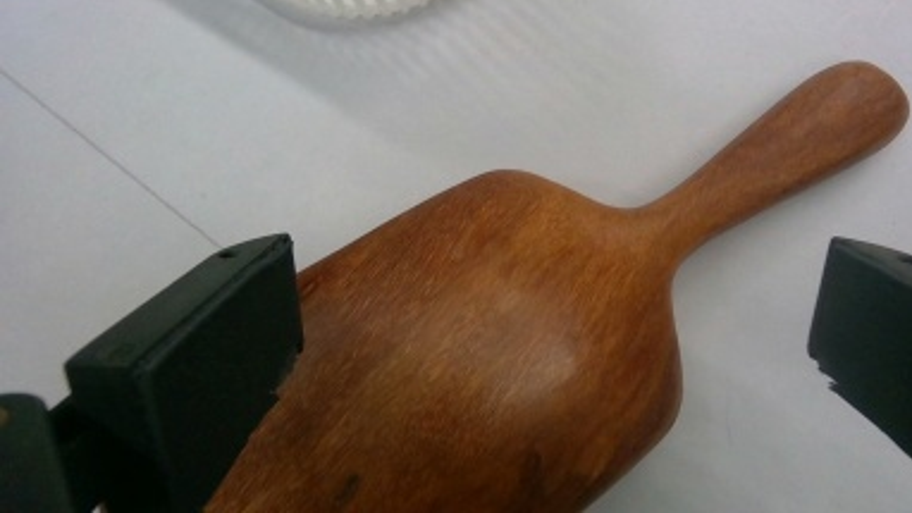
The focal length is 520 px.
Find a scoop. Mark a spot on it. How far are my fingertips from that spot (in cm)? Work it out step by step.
Where the fingertips would meet: at (546, 256), depth ≈ 11.2 cm
Scoop: at (514, 335), depth ≈ 11.8 cm
Ahead = object depth - fingertip depth = 11.8 - 11.2 = 0.6 cm
Right of the fingertips ≈ -0.7 cm
Down from the fingertips ≈ 1.8 cm
Straight-line distance = √(ahead² + right² + down²) = √(0.6² + (-0.7)² + 1.8²) = 2.0 cm
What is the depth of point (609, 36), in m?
0.187
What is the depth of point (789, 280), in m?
0.161
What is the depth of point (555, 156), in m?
0.176
